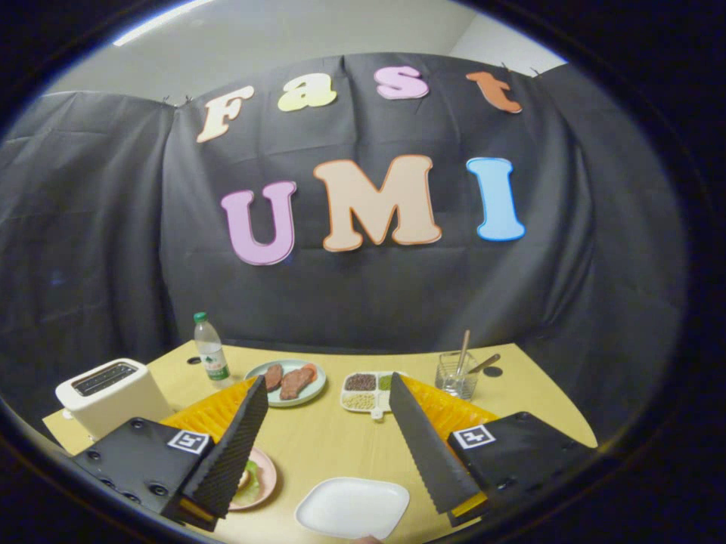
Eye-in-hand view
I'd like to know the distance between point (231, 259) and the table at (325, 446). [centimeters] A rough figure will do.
72
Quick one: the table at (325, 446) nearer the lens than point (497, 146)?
Yep.
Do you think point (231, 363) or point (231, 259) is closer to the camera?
point (231, 363)
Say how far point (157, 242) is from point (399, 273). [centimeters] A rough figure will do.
99
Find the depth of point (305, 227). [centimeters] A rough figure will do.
70
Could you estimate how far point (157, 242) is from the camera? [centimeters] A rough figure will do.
79
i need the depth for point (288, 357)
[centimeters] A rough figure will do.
68
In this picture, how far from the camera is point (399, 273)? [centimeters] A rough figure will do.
69
